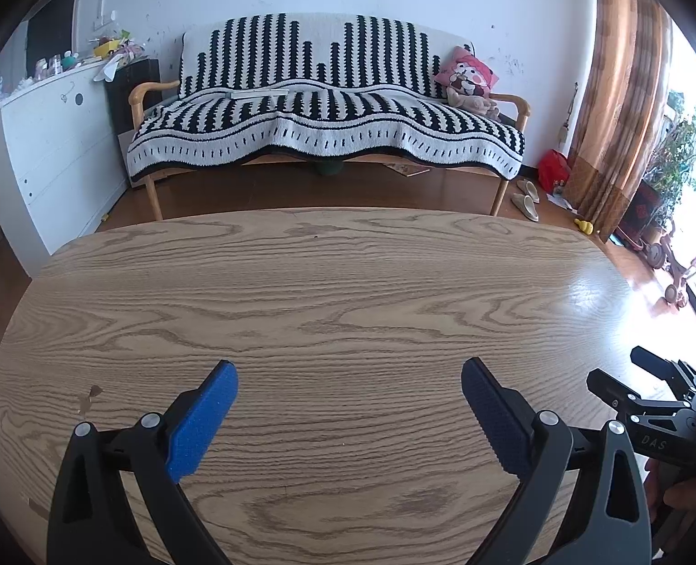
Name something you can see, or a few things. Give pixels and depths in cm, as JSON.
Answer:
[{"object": "wooden bench", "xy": [345, 284], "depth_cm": 30.2}]

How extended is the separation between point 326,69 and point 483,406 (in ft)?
4.902

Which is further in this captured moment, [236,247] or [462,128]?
[462,128]

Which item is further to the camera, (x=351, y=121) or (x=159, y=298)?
(x=351, y=121)

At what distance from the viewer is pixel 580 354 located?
0.830 ft

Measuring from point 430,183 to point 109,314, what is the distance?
161.1cm

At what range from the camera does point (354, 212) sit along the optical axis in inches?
15.71

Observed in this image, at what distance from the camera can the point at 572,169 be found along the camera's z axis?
61.17 inches

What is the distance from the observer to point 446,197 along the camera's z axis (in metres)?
1.419

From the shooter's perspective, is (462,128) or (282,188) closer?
(462,128)

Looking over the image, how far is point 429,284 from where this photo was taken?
313 millimetres

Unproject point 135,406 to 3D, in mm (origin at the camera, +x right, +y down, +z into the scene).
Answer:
(-194, 113, 180)

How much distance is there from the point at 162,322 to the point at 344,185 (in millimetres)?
1282

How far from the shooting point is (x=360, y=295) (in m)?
0.294

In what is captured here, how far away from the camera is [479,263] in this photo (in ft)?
1.139

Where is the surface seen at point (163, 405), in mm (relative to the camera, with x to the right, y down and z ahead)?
(-162, 108, 188)

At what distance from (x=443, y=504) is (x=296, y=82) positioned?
4.954 feet

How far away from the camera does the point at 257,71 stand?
1.029 m
